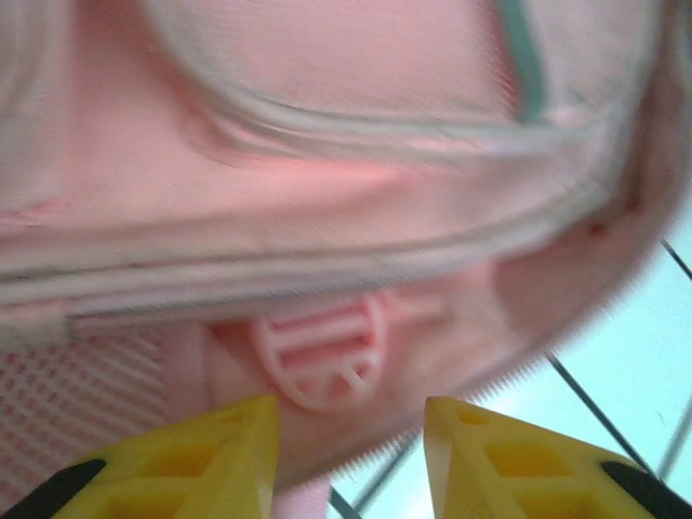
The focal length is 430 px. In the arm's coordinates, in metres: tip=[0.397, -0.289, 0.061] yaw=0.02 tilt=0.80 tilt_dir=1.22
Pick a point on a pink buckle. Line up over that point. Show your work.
Pink buckle: pixel (322, 362)
Going straight down, the gripper lands at: (335, 414)
Gap right in the picture ≈ -0.003 m
Gap up in the picture ≈ 0.012 m
Picture right, in the arm's axes = (cos(yaw), sin(yaw)) = (cos(0.02), sin(0.02)) = (1.000, 0.020)
Picture up, in the arm's axes = (-sin(yaw), cos(yaw)) = (-0.020, 1.000)
Move = gap right × picture right + gap up × picture up = -0.003 × (1.000, 0.020) + 0.012 × (-0.020, 1.000) = (-0.003, 0.012) m
Target = tip + move = (0.397, -0.289) + (-0.003, 0.012) = (0.394, -0.277) m
Distance to move = √((-0.003)² + 0.012²) = 0.012 m
Lined up before the move (within 0.02 m)? 0.012 < 0.02, so yes
